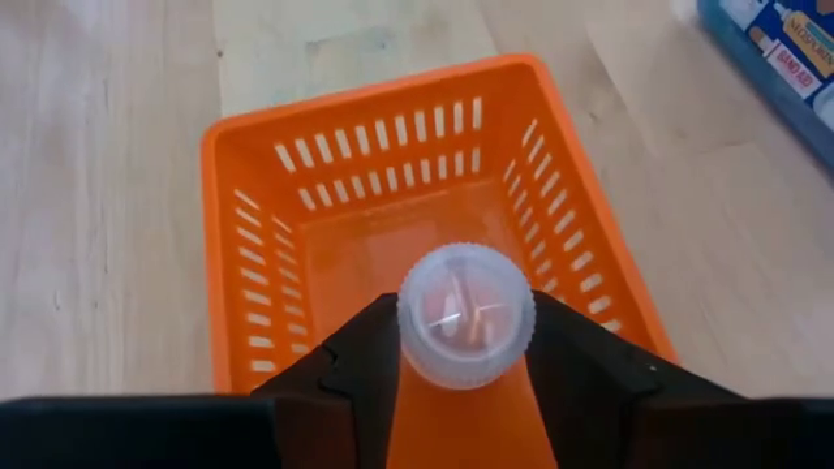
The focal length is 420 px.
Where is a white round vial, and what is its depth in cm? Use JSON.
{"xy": [464, 306], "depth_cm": 9.0}
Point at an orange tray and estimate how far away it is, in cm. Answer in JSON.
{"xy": [381, 171], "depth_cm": 16.2}
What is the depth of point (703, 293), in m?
0.160
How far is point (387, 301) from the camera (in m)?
0.099
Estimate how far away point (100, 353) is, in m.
0.164
